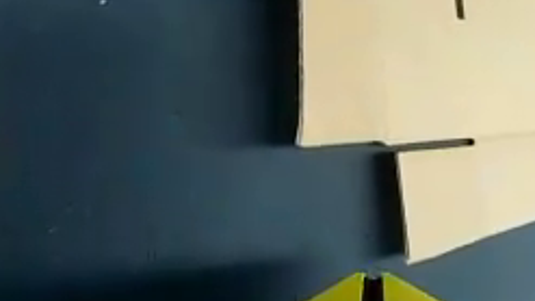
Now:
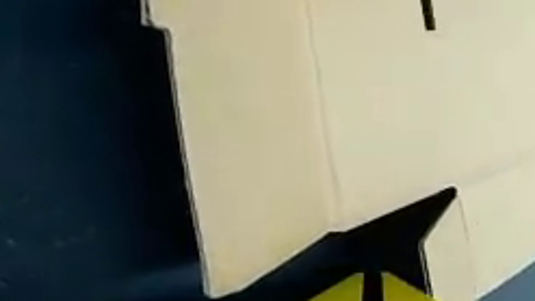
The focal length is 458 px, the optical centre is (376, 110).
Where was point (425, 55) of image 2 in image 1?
[457, 36]
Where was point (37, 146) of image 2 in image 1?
[189, 46]
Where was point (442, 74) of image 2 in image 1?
[470, 54]
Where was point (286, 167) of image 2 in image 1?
[362, 87]
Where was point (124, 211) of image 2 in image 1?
[244, 102]
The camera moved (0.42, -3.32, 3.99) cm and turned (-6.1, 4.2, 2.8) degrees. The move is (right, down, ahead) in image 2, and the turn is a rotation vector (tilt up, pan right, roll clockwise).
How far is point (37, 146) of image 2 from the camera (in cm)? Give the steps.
Same point in image 1: (189, 46)
Lens distortion: too large to triangulate
Depth ~ 6.9 cm
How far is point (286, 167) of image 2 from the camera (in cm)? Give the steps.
Same point in image 1: (362, 87)
Lens distortion: small
Without the rotation = (362, 87) rotated by (6.1, -4.2, -2.8) degrees = (326, 39)
Shift in y = 39 - 167 = -128 px
Pixels from centre = 39 - 110 = -71 px
Depth = (focal length * move down - pixels from centre * move ahead) / shift = (458 * (-3.32) - (-71) * 3.99) / (-128) = (-1520.56 - (-283.29)) / (-128) = -1237.27 / (-128) = 9.7 cm
